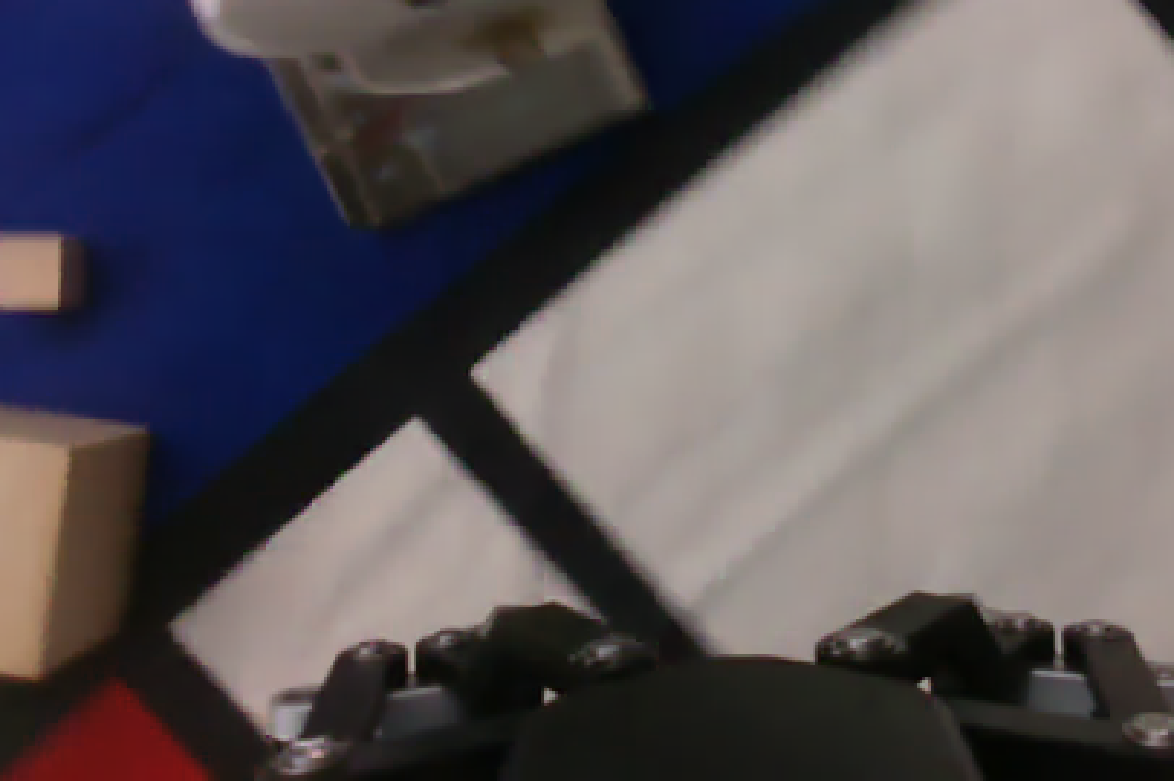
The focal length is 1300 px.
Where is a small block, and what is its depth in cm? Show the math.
Position in the image: (36, 258)
Endpoints: (39, 235), (39, 310)
Size in pixels = 310 − 235 = 75 px
Real size ≈ 2.3 cm
Distance from the camera = focal length × real size / size in pixels = 1300 × 2.3 / 75 = 39.9 cm
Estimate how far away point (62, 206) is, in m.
0.412
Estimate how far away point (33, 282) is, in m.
0.397
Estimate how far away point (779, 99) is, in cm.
42.1
